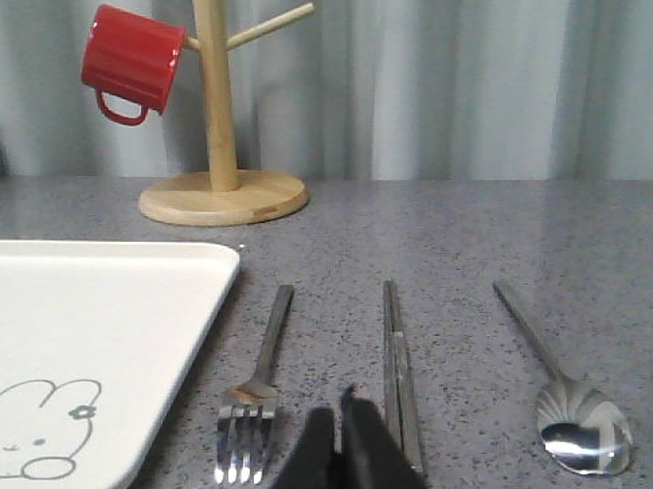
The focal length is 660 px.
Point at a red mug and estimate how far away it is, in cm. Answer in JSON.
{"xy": [133, 51], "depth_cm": 50.2}
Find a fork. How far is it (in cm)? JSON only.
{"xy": [249, 405], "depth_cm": 27.6}
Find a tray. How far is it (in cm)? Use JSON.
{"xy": [53, 348], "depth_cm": 34.9}
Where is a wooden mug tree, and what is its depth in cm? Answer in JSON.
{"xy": [225, 194], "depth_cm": 57.7}
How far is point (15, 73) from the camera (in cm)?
66.3
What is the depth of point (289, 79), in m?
0.632
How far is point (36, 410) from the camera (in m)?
0.298
